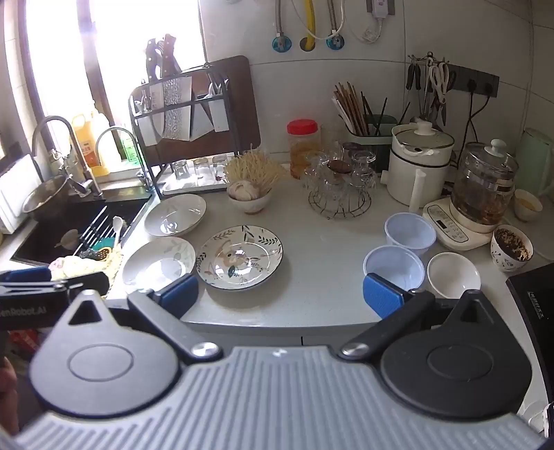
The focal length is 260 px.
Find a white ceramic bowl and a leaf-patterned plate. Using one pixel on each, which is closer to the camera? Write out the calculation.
White ceramic bowl: pixel (450, 274), depth ~ 42.6 cm
Leaf-patterned plate: pixel (237, 258), depth ~ 53.9 cm
Compare the depths: 42.6 < 53.9
Answer: white ceramic bowl
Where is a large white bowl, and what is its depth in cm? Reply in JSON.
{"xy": [164, 260], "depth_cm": 55.5}
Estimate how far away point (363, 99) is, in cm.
68.2
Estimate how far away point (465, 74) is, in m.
0.60
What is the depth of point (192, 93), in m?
0.60
